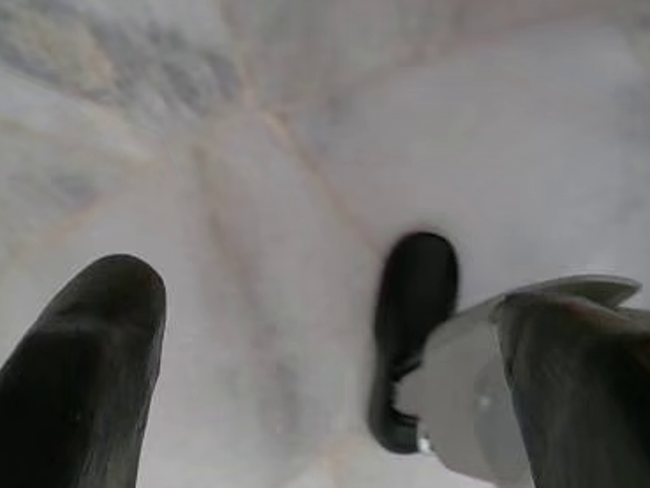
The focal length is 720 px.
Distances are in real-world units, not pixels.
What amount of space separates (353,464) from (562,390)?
58.3cm

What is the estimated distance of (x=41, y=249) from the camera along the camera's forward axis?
0.621 m

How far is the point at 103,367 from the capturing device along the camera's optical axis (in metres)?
0.070

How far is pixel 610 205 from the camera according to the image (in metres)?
0.649

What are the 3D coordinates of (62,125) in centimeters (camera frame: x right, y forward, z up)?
(-23.2, 61.7, 10.4)

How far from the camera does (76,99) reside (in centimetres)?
61.6

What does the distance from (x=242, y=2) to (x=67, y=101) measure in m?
0.175

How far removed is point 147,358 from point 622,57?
64.9 centimetres

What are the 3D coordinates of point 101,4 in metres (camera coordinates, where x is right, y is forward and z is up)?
(-0.195, 0.613, 0.209)

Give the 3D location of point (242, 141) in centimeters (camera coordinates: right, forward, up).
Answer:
(-7.3, 62.5, 8.9)

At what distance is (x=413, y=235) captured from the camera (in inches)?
24.97

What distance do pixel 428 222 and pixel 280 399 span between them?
0.205 meters

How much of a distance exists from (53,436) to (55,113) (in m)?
0.610

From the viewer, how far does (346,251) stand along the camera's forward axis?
0.634 meters

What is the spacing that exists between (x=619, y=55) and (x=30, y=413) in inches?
26.50

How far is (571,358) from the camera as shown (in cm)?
8.4

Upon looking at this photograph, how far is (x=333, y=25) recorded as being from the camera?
0.626m

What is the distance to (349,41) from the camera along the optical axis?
627 millimetres
